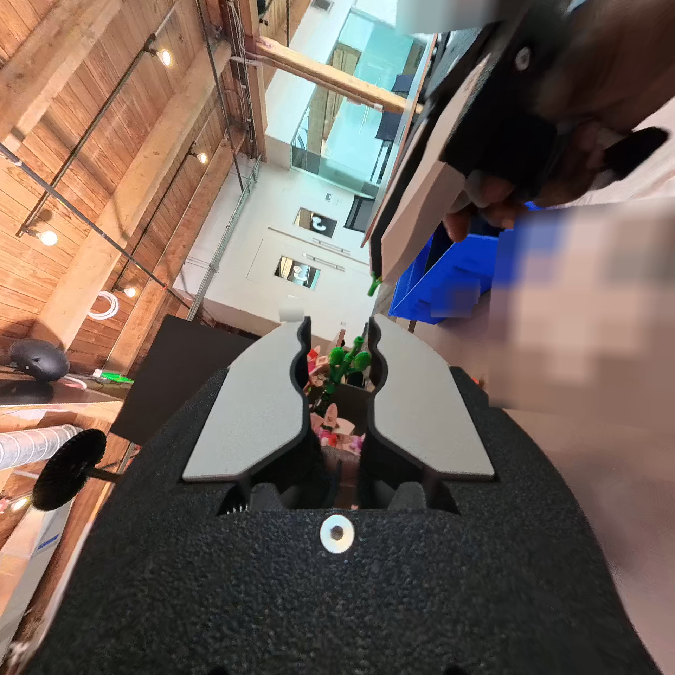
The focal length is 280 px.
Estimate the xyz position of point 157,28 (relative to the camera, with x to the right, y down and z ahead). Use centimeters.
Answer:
(-183.2, -314.7, 288.5)

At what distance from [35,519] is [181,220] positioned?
12.970 feet

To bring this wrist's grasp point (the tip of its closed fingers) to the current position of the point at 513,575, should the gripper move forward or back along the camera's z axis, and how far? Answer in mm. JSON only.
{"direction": "back", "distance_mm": 100}

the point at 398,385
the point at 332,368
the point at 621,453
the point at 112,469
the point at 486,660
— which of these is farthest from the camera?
the point at 112,469

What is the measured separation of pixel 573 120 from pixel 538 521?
0.565 feet

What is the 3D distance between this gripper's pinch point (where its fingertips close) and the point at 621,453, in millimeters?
234

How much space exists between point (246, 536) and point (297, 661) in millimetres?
18

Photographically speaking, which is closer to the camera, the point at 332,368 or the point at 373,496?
the point at 373,496

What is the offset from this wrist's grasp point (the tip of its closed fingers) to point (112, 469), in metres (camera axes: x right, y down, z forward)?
(-3.206, 1.891, 3.894)

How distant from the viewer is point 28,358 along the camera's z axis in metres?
2.25

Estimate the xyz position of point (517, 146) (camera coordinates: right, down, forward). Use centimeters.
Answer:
(7.3, -7.8, 11.5)

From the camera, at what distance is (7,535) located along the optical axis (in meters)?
3.18

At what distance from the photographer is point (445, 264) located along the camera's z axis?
1.314ft

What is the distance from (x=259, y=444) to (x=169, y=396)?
66.0cm

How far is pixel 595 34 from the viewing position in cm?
11.0

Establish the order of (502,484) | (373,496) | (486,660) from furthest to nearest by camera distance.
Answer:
(373,496) → (502,484) → (486,660)

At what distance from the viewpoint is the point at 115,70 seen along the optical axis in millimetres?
2628

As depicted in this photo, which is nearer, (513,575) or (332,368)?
(513,575)

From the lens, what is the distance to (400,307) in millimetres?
549

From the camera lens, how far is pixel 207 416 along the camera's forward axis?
0.08m

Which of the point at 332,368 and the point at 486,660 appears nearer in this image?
the point at 486,660

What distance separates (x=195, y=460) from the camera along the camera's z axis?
0.218 ft

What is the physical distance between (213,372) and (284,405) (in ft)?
1.98

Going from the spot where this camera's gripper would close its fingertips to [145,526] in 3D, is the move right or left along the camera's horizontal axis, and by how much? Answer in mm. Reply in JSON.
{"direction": "left", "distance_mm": 38}

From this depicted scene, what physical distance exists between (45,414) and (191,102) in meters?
3.82

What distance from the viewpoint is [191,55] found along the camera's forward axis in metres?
3.49

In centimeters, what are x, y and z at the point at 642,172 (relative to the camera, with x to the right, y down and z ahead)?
(28.1, -15.2, 26.1)
